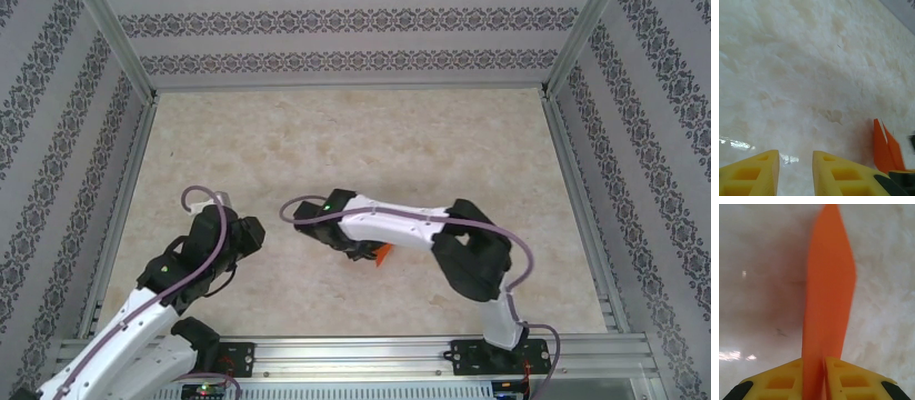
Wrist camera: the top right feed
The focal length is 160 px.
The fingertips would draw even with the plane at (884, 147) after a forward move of 16.4cm.
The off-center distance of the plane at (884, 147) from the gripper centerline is 16.8cm right.
